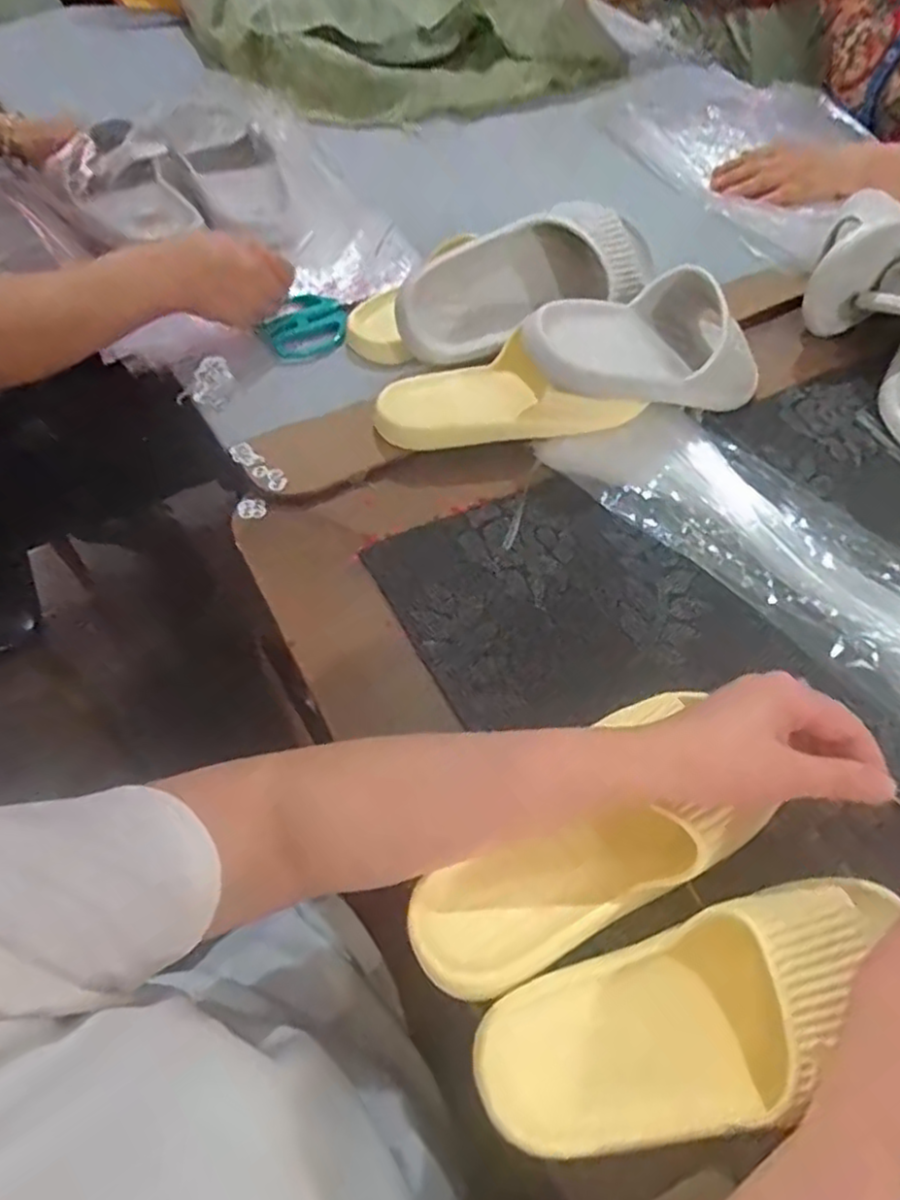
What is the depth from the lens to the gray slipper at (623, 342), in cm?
58.8
